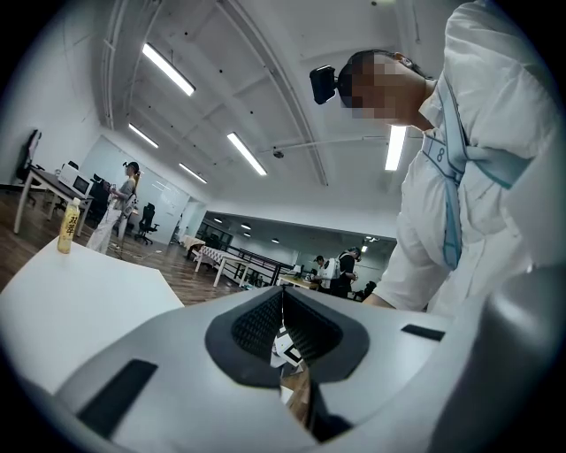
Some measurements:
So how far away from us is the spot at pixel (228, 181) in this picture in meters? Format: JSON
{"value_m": 5.48}

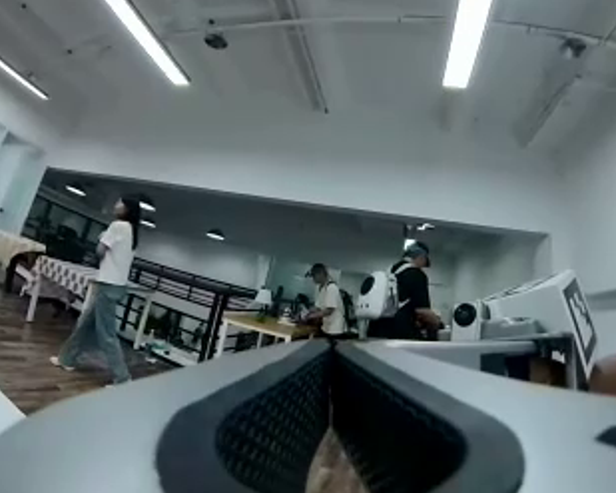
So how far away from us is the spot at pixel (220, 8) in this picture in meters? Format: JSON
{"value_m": 2.42}

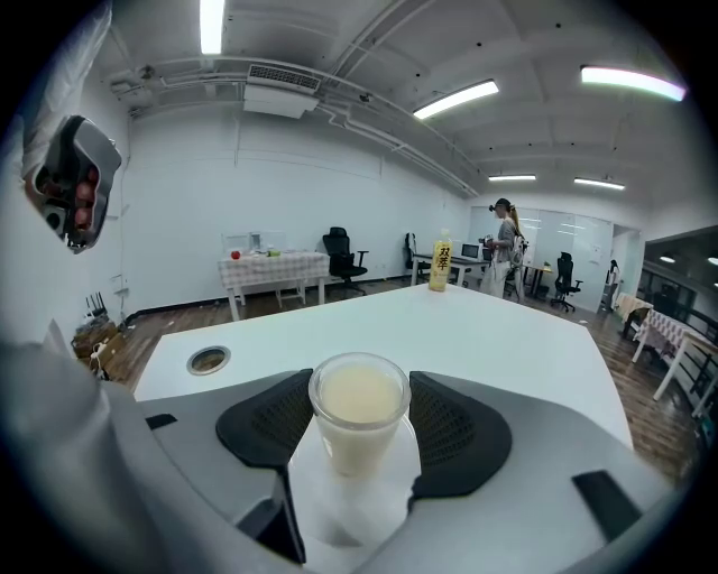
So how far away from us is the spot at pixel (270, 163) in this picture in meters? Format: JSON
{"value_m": 1.96}

